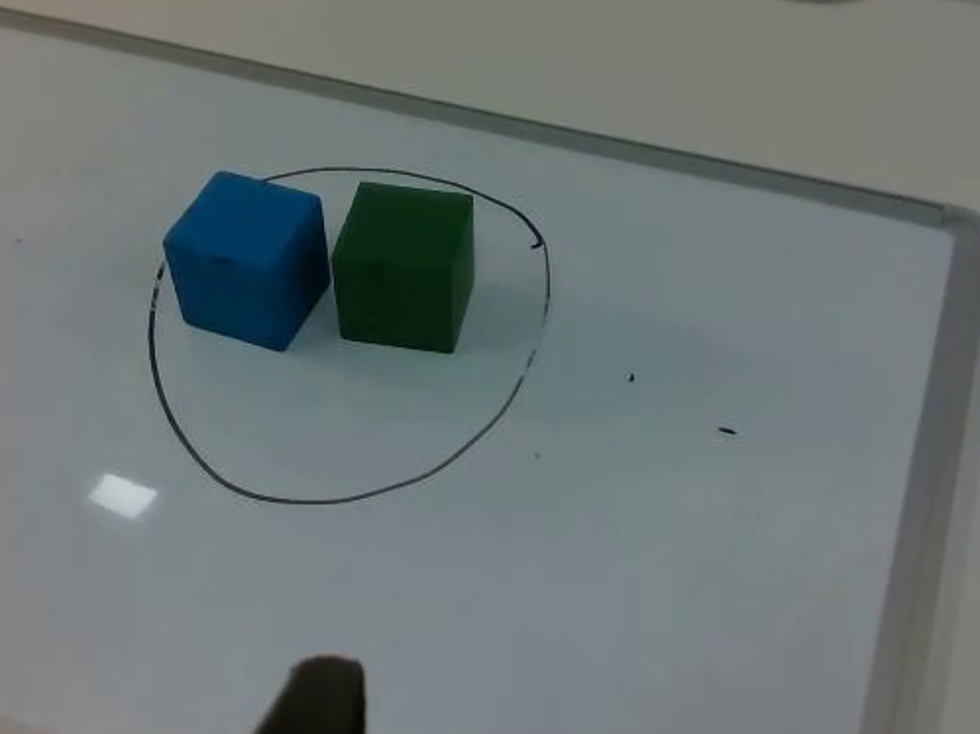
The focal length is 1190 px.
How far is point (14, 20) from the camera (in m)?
0.695
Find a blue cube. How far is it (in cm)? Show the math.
Position in the image: (248, 258)
Opposite edges: (225, 334), (270, 184)
Apparent span = sqrt((270 - 225)^2 + (334 - 184)^2) = 157 px
Actual span ≈ 6.7 cm
Distance = focal length * actual span / apparent span = 1190 * 6.7 / 157 = 50.8 cm
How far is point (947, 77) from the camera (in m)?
0.640
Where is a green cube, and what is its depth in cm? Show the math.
Position in the image: (407, 262)
Opposite edges: (391, 346), (414, 187)
Apparent span = sqrt((414 - 391)^2 + (346 - 187)^2) = 161 px
Actual span ≈ 6.7 cm
Distance = focal length * actual span / apparent span = 1190 * 6.7 / 161 = 49.5 cm
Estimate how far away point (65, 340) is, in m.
0.524
